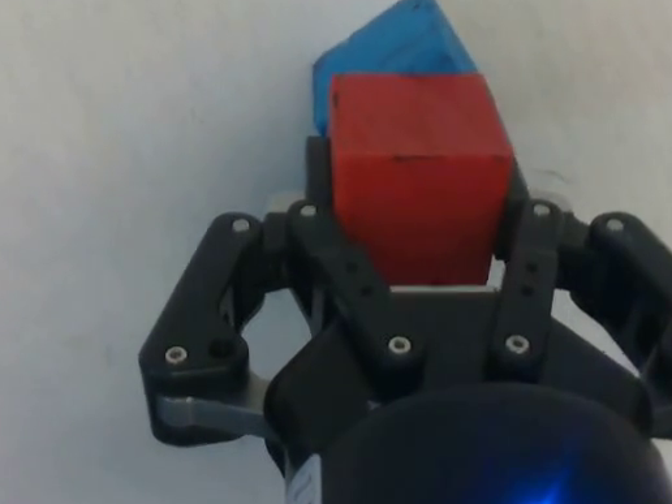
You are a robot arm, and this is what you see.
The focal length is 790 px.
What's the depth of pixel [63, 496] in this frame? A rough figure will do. 19 inches
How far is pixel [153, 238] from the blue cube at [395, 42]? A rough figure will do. 6 inches
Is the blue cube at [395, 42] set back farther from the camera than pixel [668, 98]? No
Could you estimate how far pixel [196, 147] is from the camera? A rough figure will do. 13 inches
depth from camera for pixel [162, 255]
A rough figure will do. 14 inches
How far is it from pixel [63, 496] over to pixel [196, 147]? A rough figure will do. 10 inches
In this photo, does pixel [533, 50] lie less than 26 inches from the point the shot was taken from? Yes
